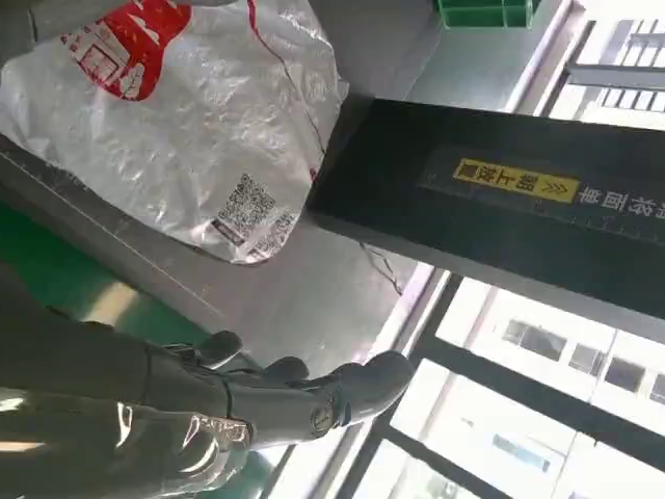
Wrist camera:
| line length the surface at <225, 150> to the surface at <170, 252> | 93 mm |
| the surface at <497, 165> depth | 358 mm |
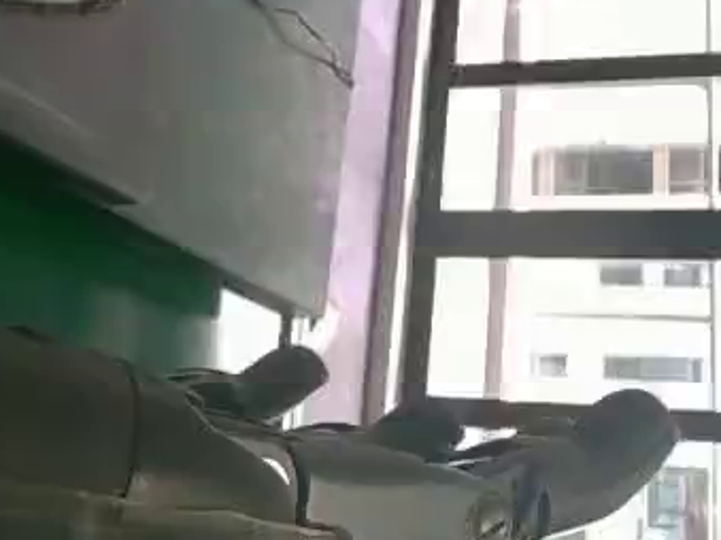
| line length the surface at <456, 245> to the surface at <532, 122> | 418 mm |
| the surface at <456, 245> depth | 2550 mm |
